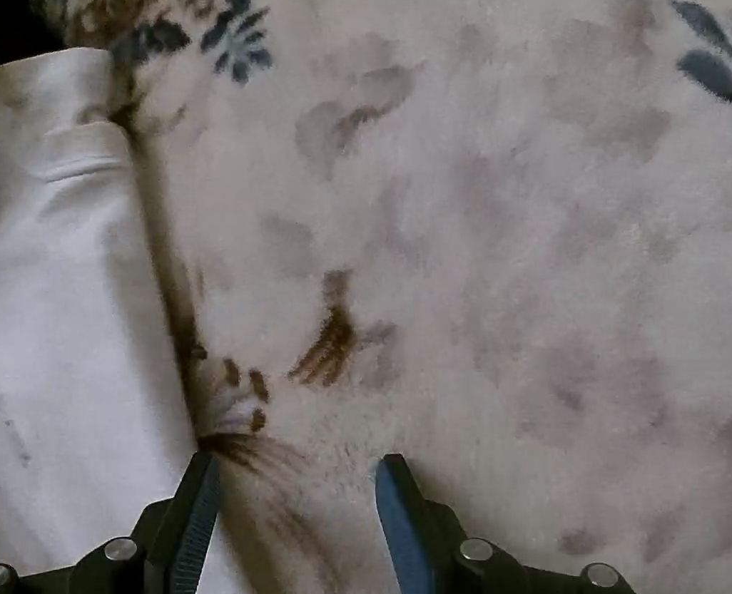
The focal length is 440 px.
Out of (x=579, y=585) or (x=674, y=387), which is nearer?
(x=579, y=585)

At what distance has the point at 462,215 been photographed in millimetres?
115

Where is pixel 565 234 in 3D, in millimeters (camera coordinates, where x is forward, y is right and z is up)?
(105, 52, 17)

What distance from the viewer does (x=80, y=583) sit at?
0.049 m

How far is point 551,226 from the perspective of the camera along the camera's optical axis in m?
0.106

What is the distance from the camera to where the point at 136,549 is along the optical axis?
6.1cm

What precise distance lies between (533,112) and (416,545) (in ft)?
0.371

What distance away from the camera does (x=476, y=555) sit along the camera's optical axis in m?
0.072

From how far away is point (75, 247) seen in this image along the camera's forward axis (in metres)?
0.121

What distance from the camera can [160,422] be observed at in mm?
114

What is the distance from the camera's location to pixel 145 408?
0.114m

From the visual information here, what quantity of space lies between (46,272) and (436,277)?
0.429 ft

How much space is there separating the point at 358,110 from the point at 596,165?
0.072m

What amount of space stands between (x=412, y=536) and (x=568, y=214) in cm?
8.7

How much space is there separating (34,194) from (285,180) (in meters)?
0.095

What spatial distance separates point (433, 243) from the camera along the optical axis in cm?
11.7

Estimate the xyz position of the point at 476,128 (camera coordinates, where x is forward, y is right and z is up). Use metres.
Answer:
(0.115, 0.032, 0.048)

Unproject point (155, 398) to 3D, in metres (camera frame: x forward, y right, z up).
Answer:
(0.115, -0.062, -0.029)

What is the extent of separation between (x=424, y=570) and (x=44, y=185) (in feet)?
0.546
